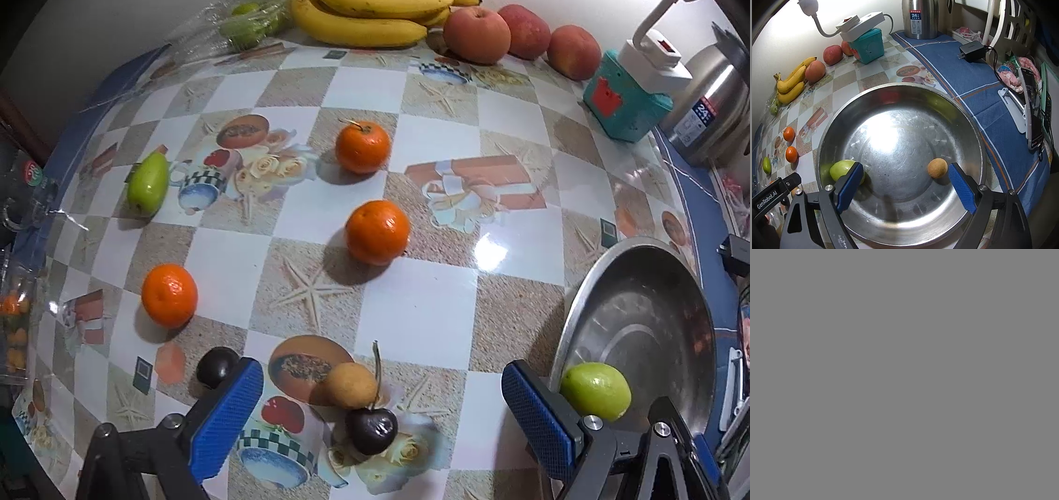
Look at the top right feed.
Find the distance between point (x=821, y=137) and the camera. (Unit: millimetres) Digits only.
152
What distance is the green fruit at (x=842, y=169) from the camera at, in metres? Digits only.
0.127
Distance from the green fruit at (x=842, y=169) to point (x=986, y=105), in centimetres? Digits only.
26.5
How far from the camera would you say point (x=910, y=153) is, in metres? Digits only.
0.165
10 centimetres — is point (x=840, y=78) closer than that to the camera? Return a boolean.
false
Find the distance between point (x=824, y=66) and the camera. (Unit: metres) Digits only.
0.261
